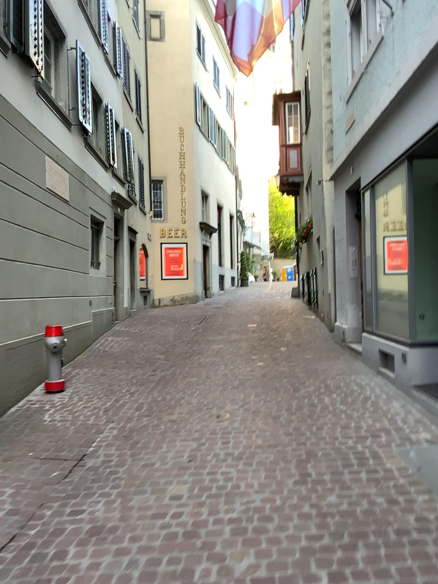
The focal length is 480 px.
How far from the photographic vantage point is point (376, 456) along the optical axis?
10.8ft

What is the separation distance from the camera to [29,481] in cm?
331

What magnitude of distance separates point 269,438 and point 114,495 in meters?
1.29

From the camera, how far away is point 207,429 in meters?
4.09

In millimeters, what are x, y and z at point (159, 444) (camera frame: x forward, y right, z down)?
(3803, -461, 1258)

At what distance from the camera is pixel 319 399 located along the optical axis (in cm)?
469

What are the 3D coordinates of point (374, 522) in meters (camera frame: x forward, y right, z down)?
(2.46, 0.80, 1.21)

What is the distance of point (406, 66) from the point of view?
4.13m

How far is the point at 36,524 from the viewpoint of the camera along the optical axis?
2.77 metres

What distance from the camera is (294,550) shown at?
2.29 metres

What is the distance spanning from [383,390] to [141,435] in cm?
250

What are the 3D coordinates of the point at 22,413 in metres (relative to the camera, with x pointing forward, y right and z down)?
(4.72, -1.91, 1.25)

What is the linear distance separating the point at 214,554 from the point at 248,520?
1.10ft

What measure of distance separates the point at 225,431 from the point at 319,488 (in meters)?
1.25

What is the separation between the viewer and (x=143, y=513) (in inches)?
109

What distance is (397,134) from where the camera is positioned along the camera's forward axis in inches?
192
